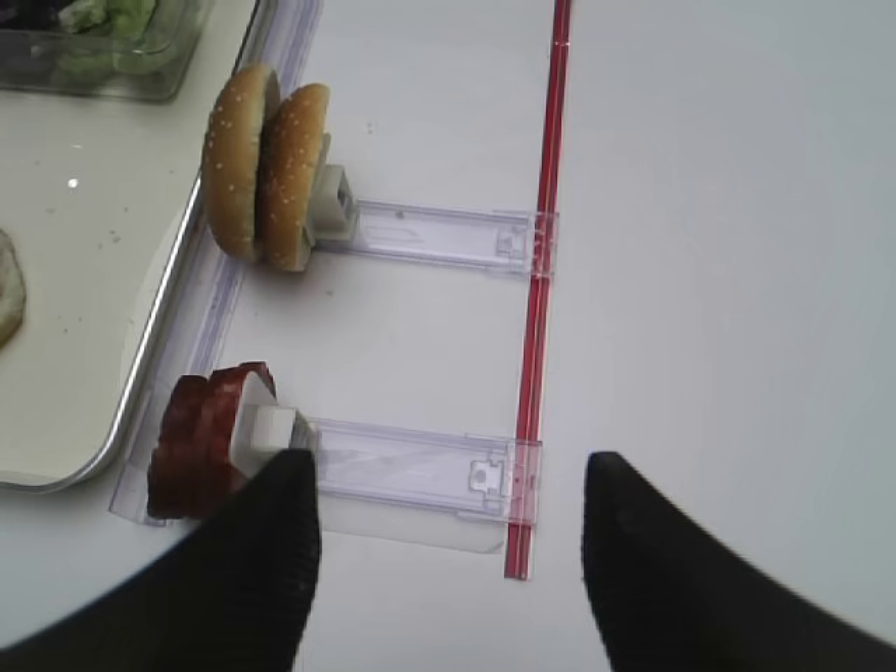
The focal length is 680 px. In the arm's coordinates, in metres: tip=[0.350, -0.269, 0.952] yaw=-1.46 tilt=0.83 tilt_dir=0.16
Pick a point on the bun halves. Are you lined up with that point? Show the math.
Bun halves: pixel (266, 154)
Where the gripper would land if lowered straight down: (473, 588)
Gap right in the image ≈ -0.090 m
Gap up in the image ≈ 0.180 m
Image right, in the arm's axes = (cos(yaw), sin(yaw)) = (cos(-1.46), sin(-1.46)) = (0.111, -0.994)
Image up, in the arm's axes = (-sin(yaw), cos(yaw)) = (0.994, 0.111)
Move = gap right × image right + gap up × image up = -0.090 × (0.111, -0.994) + 0.180 × (0.994, 0.111) = (0.169, 0.109) m
Goal = tip + move = (0.350, -0.269) + (0.169, 0.109) = (0.519, -0.160) m
Distance to move = √(0.169² + 0.109²) = 0.201 m
Lined up (within 0.02 m)? 0.201 ≥ 0.02, so no
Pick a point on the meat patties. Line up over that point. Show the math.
Meat patties: pixel (203, 440)
Where the gripper would land if lowered straight down: (473, 588)
Gap right in the image ≈ -0.102 m
Gap up in the image ≈ 0.050 m
Image right, in the arm's axes = (cos(yaw), sin(yaw)) = (cos(-1.46), sin(-1.46)) = (0.111, -0.994)
Image up, in the arm's axes = (-sin(yaw), cos(yaw)) = (0.994, 0.111)
Move = gap right × image right + gap up × image up = -0.102 × (0.111, -0.994) + 0.050 × (0.994, 0.111) = (0.038, 0.107) m
Goal = tip + move = (0.350, -0.269) + (0.038, 0.107) = (0.388, -0.162) m
Distance to move = √(0.038² + 0.107²) = 0.114 m
Lined up before moving (within 0.02 m)? 0.114 ≥ 0.02, so no
